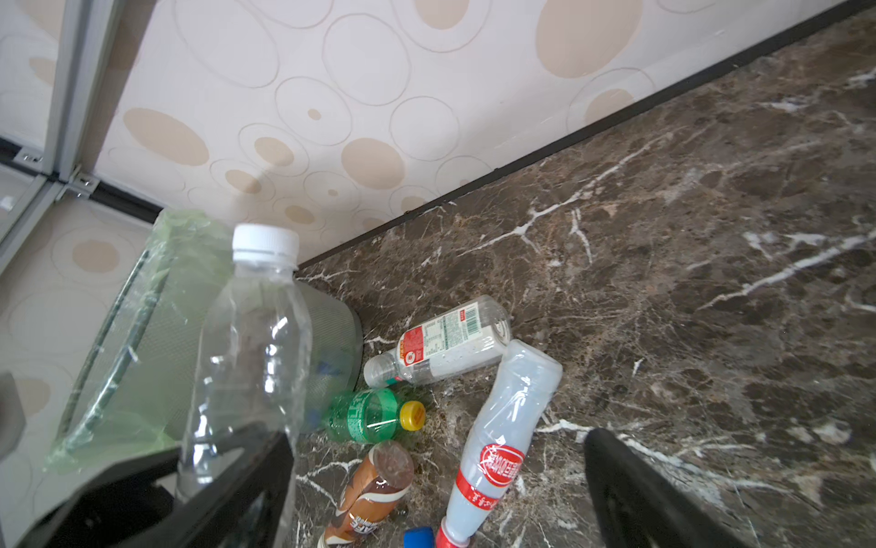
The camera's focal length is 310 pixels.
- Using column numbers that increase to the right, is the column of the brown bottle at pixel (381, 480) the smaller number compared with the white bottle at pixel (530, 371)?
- yes
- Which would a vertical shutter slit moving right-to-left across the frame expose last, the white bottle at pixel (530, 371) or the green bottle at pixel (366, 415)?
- the green bottle
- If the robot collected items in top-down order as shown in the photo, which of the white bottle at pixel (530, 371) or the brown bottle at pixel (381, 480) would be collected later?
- the brown bottle
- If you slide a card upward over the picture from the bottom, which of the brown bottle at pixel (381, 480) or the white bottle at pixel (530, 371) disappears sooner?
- the brown bottle
